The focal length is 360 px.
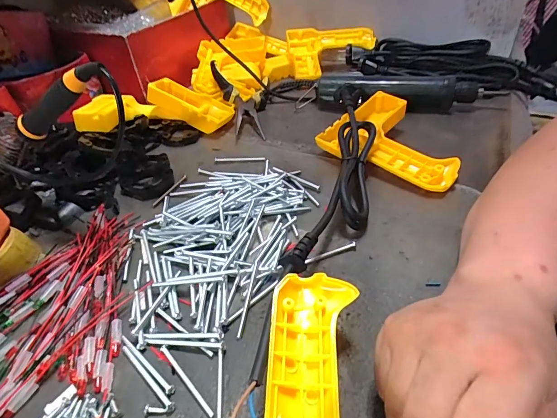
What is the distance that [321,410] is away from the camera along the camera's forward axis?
18.6 cm

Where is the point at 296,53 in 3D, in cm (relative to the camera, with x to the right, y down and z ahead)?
(3.2, -28.0, 64.1)

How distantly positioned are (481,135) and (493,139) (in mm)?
16

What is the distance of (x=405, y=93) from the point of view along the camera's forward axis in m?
0.51

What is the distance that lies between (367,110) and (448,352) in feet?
1.21

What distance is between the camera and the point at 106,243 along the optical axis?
0.32 meters

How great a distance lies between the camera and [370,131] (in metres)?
0.41

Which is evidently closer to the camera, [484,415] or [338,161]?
[484,415]

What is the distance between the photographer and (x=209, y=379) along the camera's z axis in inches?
9.25

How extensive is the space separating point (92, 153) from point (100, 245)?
15.7cm

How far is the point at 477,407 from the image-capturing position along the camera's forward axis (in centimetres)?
13.3

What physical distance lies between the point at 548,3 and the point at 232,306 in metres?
1.41

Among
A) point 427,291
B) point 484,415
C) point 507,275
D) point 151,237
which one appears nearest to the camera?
point 484,415

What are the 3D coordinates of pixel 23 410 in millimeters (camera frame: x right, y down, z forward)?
(-164, 129, 229)

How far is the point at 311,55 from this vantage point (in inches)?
24.91

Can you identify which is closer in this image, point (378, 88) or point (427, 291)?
point (427, 291)

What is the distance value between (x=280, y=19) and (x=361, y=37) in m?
0.23

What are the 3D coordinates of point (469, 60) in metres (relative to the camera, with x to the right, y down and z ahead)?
(0.315, -0.243, 0.584)

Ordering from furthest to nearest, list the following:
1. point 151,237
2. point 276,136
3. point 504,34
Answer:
point 504,34
point 276,136
point 151,237

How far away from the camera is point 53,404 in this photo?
228 millimetres

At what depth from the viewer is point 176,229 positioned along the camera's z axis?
0.33 m

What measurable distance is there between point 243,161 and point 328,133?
10.8 centimetres
